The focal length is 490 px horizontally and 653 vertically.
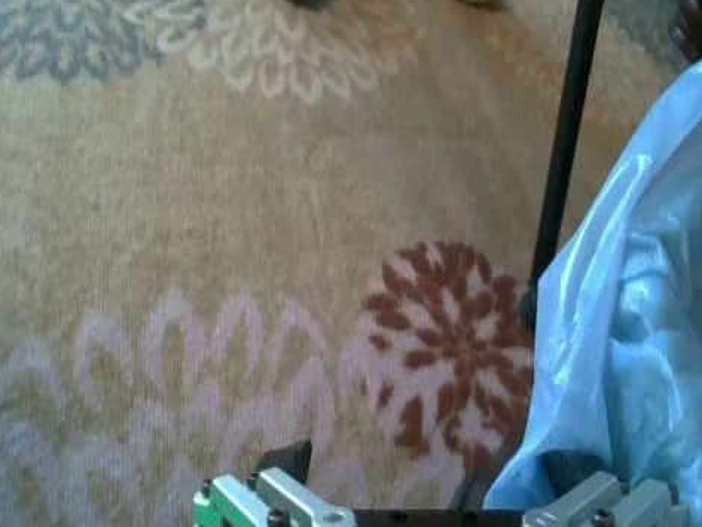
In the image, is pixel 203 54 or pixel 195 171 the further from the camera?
pixel 203 54

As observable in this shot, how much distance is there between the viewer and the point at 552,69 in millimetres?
784

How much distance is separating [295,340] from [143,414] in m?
0.128

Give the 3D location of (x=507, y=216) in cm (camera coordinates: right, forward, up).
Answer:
(19.2, 57.9, 4.3)

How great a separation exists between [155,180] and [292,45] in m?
0.257

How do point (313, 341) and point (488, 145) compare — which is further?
point (488, 145)

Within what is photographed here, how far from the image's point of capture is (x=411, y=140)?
621 mm

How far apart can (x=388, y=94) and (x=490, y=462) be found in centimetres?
39.7

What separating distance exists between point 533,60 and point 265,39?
42.9 cm

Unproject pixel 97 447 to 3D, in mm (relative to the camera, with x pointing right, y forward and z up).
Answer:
(-185, 370, -102)

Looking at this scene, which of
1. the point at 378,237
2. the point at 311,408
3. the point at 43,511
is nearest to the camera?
the point at 43,511

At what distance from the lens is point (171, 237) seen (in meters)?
0.479

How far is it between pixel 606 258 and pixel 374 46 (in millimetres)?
576

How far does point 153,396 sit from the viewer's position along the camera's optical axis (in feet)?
1.298

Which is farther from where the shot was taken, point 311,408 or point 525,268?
point 525,268

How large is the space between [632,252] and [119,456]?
35.5cm

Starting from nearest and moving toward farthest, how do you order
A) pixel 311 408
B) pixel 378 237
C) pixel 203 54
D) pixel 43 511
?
pixel 43 511 → pixel 311 408 → pixel 378 237 → pixel 203 54

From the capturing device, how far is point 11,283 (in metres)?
0.429

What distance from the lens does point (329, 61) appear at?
0.675 meters

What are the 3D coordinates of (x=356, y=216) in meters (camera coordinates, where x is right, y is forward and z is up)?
(0.007, 0.535, 0.038)

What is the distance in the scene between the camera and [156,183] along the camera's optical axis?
1.676 ft

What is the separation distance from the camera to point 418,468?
0.399 metres

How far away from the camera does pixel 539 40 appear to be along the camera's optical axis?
82.2 cm
